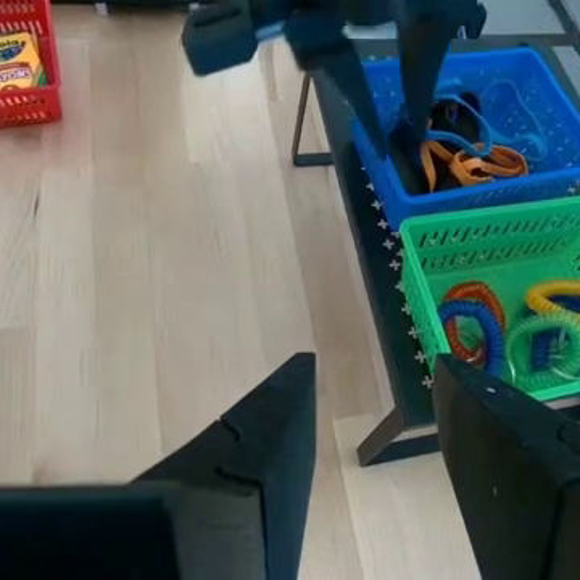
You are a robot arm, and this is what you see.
The TCP reaches the blue basket located at [526, 97] after a tool-frame translation of 12.9 cm right, 5.1 cm up and 31.0 cm forward.
Depth-wise, along the approach, the green basket located at [513, 247] lies in front of the fingers by 23.2 cm.
In this image, the green basket located at [513, 247] sits on the gripper's right.
